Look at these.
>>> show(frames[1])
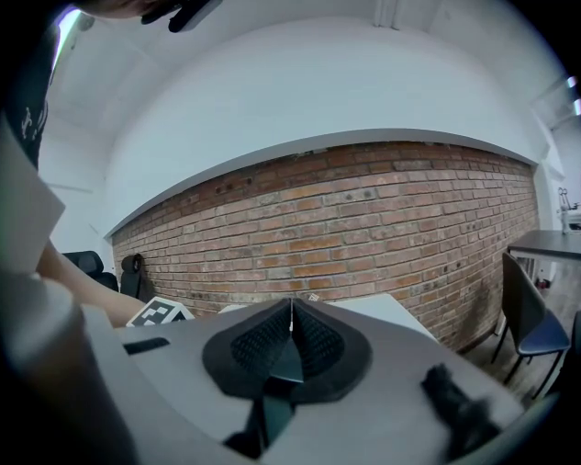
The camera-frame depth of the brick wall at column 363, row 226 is 55.8 centimetres.
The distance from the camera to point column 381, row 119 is 40.5 centimetres.
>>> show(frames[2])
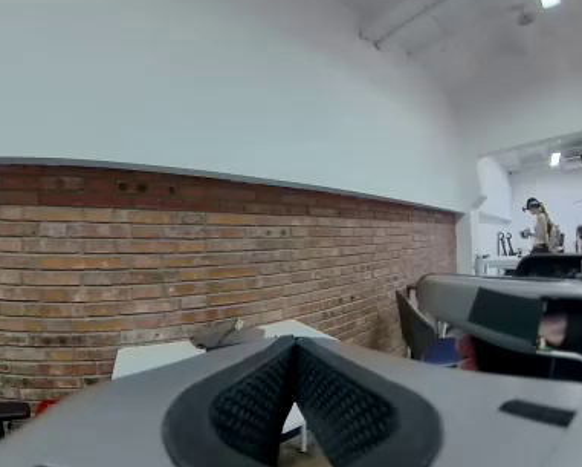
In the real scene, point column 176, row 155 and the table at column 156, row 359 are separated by 74.4 centimetres, point to point.
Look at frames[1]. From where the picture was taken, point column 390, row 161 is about 52.7 centimetres away.
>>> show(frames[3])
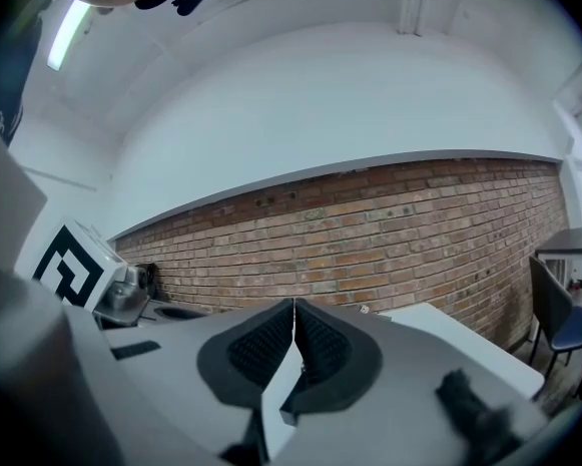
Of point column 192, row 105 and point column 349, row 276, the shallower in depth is point column 349, row 276.
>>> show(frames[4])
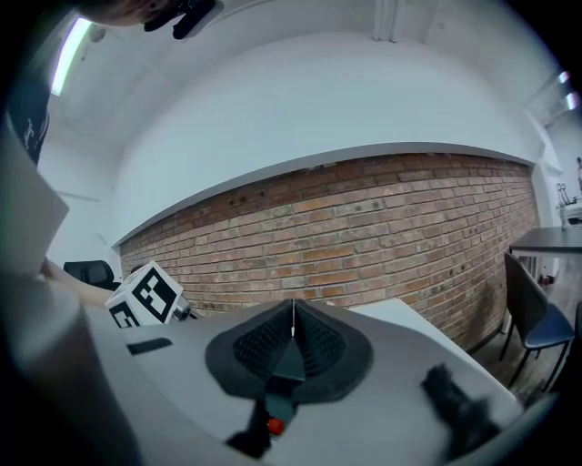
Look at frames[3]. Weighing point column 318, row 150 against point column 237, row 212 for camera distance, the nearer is point column 318, row 150.
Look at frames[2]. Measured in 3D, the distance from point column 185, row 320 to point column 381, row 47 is 252.6 centimetres.
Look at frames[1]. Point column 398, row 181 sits 52.2 centimetres from the camera.
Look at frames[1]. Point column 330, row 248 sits 58.6 centimetres from the camera.
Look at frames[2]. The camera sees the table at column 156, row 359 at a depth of 70.7 centimetres.
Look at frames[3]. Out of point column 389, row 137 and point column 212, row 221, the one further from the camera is point column 212, row 221.
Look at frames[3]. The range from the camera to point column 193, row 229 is 93.1 centimetres.
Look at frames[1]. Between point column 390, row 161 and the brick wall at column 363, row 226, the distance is 34.7 centimetres.
